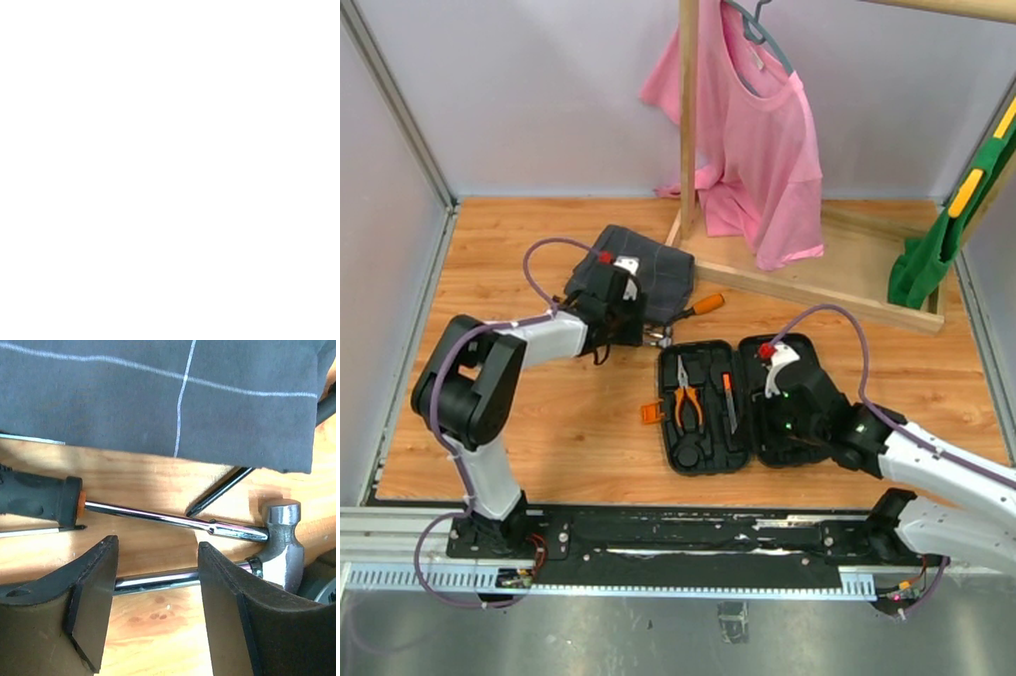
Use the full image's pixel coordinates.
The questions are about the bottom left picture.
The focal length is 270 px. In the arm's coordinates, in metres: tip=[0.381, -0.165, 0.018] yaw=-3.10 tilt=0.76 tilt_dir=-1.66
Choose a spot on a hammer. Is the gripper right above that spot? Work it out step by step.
Hammer: at (281, 537)
Spot straight below the gripper: (155, 542)
Gap right in the image ≈ 0.066 m
Gap up in the image ≈ 0.005 m
Image right, in the arm's axes = (cos(yaw), sin(yaw)) = (cos(-3.10), sin(-3.10)) = (-0.999, -0.042)
Image up, in the arm's axes = (-sin(yaw), cos(yaw)) = (0.042, -0.999)
Move = gap right × image right + gap up × image up = 0.066 × (-0.999, -0.042) + 0.005 × (0.042, -0.999) = (-0.066, -0.008) m
Goal = tip + move = (0.381, -0.165) + (-0.066, -0.008) = (0.315, -0.173) m
Length of the move = √((-0.066)² + (-0.008)²) = 0.066 m
Lined up (within 0.02 m)? 0.066 ≥ 0.02, so no
